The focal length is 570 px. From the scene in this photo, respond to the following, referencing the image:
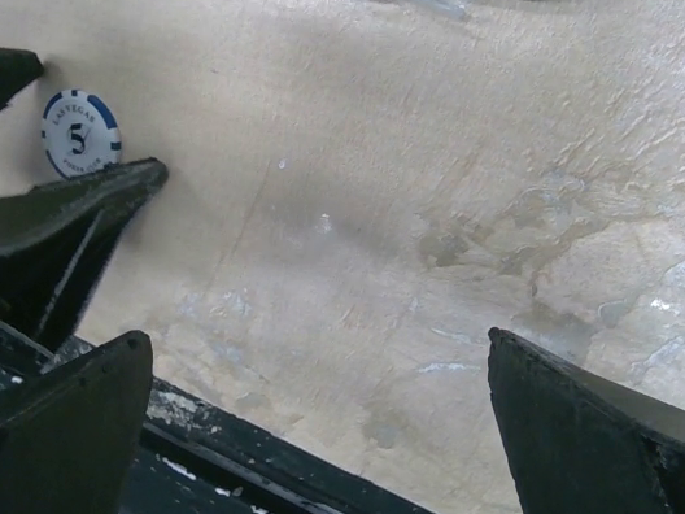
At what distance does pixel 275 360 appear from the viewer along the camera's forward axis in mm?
227

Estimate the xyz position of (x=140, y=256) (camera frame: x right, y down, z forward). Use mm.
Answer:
(-86, 0, 236)

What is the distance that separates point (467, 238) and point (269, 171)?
0.073 metres

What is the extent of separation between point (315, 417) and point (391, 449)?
0.106ft

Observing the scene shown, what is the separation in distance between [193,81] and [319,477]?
166 millimetres

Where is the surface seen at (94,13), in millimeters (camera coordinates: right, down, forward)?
(-94, -92, 208)

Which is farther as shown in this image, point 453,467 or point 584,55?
point 453,467

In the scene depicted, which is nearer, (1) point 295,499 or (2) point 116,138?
(2) point 116,138

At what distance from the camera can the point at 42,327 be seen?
17.5 cm

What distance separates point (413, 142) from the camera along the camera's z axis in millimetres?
180

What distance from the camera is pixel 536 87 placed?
0.535 ft

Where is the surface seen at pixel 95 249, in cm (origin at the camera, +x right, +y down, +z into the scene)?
(-8.7, -0.3, 19.5)

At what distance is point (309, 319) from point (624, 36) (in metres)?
0.137

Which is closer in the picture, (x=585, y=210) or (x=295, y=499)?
(x=585, y=210)

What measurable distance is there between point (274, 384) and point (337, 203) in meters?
0.083

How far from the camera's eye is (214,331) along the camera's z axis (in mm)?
234

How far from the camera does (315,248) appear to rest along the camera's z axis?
205mm

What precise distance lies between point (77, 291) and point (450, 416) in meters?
0.140

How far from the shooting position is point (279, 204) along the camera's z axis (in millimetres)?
205

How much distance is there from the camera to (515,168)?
0.564 ft

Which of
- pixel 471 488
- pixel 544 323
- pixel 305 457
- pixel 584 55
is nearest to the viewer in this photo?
pixel 584 55

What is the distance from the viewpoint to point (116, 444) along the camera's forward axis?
120mm

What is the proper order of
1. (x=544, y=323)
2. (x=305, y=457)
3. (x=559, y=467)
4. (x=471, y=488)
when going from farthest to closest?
(x=305, y=457) → (x=471, y=488) → (x=544, y=323) → (x=559, y=467)
